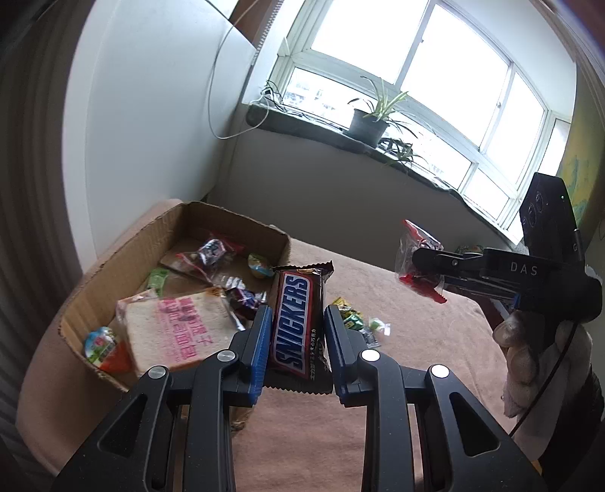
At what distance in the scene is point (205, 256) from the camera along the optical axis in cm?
27.3

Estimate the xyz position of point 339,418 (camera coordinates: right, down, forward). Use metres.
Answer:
(0.043, 0.173, 0.194)

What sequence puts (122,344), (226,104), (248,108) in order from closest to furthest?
(122,344) → (226,104) → (248,108)

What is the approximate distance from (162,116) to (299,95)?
1.276m

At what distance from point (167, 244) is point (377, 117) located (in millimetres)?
783

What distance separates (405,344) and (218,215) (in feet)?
1.131

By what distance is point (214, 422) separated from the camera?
0.047 metres

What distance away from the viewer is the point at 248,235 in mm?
329

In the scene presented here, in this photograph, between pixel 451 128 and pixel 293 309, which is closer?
pixel 293 309

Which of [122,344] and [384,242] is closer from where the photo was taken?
[122,344]

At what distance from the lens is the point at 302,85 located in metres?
1.225

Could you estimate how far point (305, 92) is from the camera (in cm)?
125.2

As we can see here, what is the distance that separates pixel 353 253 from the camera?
965 mm

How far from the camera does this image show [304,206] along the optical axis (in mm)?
850

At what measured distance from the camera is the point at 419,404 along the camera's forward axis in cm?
6.0

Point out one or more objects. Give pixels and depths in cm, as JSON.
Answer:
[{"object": "open brown cardboard box", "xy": [125, 265], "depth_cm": 19.9}, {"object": "peach-pink cloth", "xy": [416, 341], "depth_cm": 33.0}]

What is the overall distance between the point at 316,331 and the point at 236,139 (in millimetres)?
774

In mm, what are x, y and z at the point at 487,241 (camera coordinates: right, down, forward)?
(991, -54, 915)
